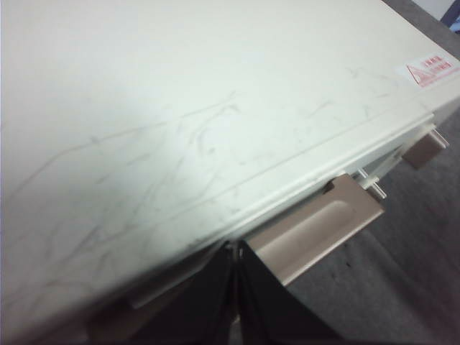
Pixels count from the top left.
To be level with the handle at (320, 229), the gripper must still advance 1 cm.
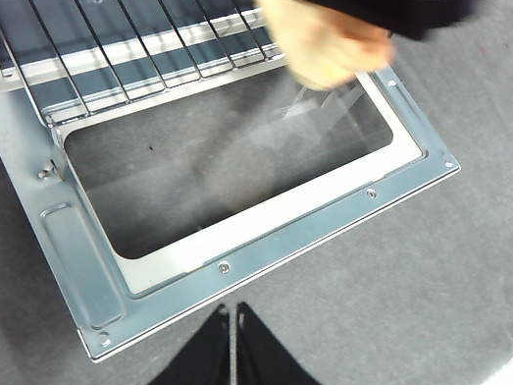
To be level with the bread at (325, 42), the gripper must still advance 10 cm.
